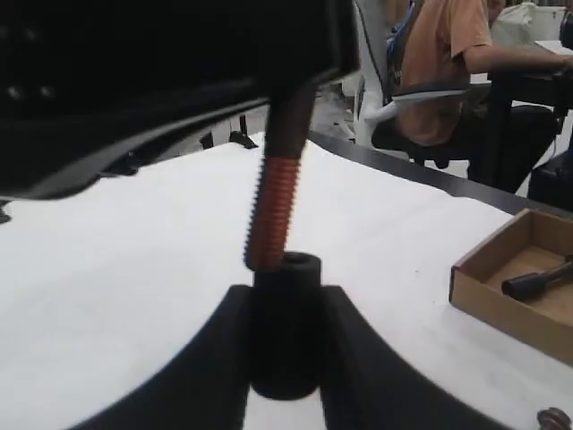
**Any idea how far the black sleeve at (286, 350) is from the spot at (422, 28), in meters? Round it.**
1.63

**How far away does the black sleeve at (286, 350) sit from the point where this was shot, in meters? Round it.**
0.11

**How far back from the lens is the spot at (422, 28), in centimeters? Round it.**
154

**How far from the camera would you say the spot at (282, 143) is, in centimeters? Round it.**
9

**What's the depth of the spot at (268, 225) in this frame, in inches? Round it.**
4

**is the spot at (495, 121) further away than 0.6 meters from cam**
yes

